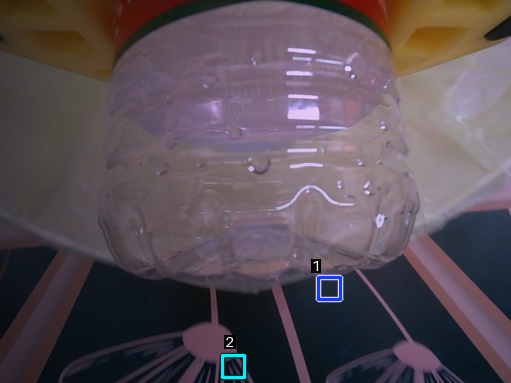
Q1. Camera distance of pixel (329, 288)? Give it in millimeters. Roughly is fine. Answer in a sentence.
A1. The camera's distance to pixel (329, 288) comes out to 278 millimeters.

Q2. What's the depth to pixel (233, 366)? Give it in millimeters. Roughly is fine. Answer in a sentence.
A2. The distance between the lens and pixel (233, 366) is 217 millimeters.

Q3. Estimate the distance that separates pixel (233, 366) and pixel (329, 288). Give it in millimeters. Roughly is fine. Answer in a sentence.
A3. distance from pixel (233, 366) to pixel (329, 288) is roughly 106 millimeters

